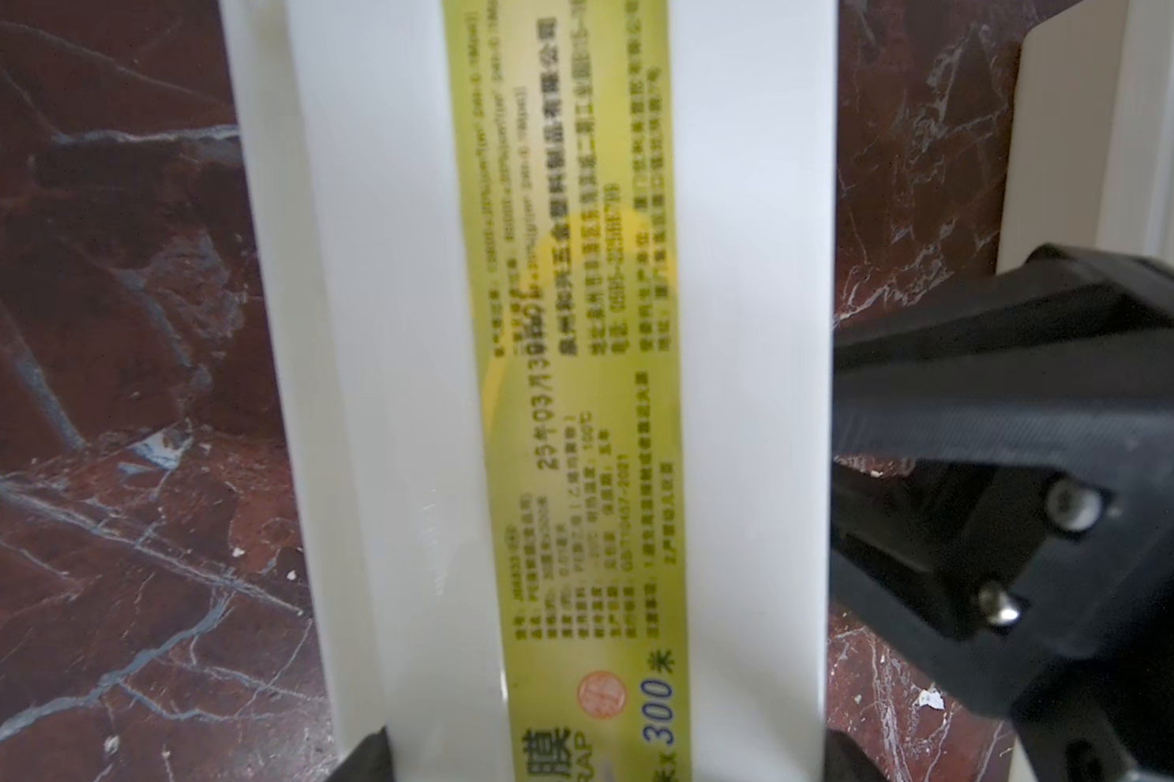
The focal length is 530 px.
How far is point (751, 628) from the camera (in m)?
0.082
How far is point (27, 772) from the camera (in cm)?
14.1
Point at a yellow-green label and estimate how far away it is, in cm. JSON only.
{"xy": [557, 57], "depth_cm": 7.1}
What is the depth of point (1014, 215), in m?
0.281
